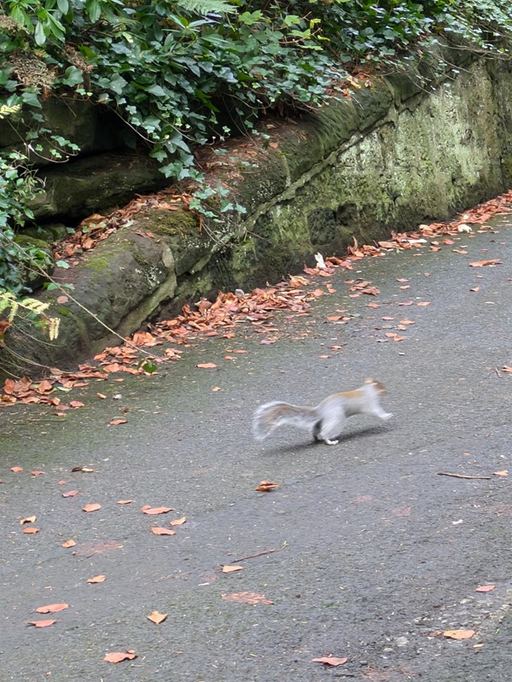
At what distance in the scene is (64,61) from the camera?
1612 cm

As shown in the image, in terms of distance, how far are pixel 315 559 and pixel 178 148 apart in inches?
381

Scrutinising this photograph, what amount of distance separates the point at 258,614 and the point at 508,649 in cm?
123

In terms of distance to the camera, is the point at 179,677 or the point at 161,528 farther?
the point at 161,528

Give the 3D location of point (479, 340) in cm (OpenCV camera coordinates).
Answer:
(173, -1, 1402)

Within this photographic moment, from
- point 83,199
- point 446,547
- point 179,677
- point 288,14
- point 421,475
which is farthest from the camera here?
point 288,14

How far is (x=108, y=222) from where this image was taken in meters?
16.4

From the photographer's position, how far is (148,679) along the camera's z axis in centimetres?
641

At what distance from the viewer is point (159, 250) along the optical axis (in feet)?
51.9

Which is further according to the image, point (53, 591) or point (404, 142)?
point (404, 142)

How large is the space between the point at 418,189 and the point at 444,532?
47.8ft

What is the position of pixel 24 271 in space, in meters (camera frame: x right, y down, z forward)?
(-1.80, -0.54, 14.02)

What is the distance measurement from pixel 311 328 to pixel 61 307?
2400 millimetres

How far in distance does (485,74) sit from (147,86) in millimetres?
9565

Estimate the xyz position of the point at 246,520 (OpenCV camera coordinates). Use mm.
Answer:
(-48, 881, 8891)

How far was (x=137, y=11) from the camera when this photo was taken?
55.8 feet

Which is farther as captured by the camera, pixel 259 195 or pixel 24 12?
pixel 259 195

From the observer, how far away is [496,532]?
7.98 metres

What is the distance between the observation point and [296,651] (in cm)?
657

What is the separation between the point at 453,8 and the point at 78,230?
9.63m

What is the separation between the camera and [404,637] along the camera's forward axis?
21.6 feet

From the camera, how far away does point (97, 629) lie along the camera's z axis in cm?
719

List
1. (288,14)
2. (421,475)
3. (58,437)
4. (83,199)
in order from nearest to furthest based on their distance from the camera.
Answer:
(421,475) → (58,437) → (83,199) → (288,14)
